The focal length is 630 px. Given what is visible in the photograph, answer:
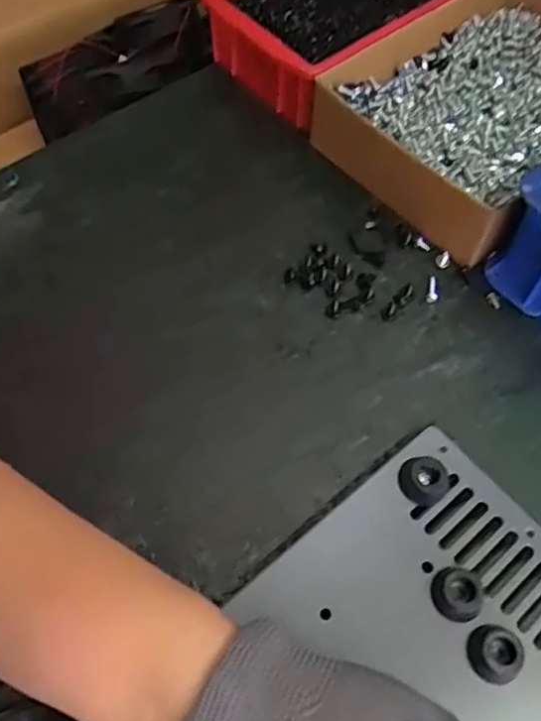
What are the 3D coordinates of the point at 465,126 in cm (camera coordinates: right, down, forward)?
(14.5, -17.4, 47.0)

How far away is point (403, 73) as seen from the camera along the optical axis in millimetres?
471

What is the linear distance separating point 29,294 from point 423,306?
0.25 metres

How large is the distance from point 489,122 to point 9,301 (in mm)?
363

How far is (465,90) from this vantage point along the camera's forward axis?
485mm

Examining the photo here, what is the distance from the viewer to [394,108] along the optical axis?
462 mm

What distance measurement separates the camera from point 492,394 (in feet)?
1.25

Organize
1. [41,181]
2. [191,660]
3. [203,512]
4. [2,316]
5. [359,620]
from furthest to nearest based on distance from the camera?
[41,181]
[2,316]
[203,512]
[359,620]
[191,660]

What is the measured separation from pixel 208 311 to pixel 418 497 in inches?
6.63

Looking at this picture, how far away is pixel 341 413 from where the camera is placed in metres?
0.37

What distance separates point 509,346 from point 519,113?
19.8cm

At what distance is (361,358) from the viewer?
39.1 cm

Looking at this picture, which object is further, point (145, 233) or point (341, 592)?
point (145, 233)

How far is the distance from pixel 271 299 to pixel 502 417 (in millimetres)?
159

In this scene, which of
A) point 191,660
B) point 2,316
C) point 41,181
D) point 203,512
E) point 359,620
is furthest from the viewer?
point 41,181

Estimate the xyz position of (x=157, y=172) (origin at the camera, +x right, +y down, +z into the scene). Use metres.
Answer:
(-0.083, -0.138, 0.464)

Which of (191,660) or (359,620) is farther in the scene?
(359,620)

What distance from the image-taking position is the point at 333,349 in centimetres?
39.3

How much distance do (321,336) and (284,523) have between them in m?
0.12

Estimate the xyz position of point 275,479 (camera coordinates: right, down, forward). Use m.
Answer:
(0.003, 0.066, 0.352)

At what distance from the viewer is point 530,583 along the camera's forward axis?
312 mm

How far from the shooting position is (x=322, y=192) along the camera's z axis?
46.0 centimetres
